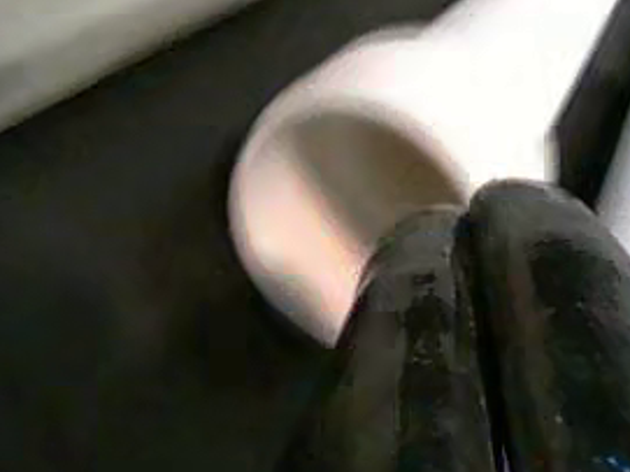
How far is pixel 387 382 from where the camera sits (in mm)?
67

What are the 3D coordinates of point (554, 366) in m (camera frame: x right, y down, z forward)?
(0.016, 0.009, 0.065)

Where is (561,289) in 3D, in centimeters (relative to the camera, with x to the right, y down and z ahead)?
(1.8, 0.4, 7.0)

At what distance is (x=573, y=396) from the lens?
63 millimetres

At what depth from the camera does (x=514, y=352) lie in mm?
68

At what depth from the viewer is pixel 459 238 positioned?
3.39 inches

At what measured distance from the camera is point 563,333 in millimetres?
67

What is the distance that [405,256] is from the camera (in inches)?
3.28

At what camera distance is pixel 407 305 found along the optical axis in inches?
2.92

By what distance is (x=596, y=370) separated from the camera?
6.3cm

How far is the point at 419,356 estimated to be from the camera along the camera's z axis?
6.9 cm
